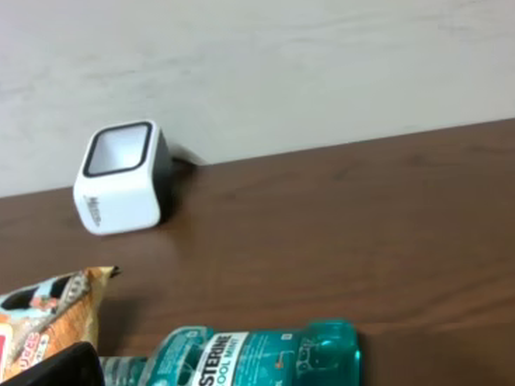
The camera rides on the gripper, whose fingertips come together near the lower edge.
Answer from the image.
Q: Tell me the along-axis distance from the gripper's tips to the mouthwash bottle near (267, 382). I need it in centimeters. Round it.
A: 12 cm.
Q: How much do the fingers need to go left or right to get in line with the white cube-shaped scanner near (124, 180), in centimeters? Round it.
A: Left by 21 cm.
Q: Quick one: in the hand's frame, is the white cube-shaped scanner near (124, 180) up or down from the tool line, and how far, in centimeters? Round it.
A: Down by 9 cm.
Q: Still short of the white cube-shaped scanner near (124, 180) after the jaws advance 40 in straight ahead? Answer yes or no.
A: No.
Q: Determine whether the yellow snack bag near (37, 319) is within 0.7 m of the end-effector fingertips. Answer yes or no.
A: Yes.
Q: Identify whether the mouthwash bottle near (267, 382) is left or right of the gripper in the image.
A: Left.
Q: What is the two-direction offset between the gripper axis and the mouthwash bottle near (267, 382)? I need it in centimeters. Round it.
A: Left by 3 cm, down by 12 cm.
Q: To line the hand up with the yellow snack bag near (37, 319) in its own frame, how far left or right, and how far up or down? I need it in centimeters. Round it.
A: Left by 19 cm, down by 12 cm.
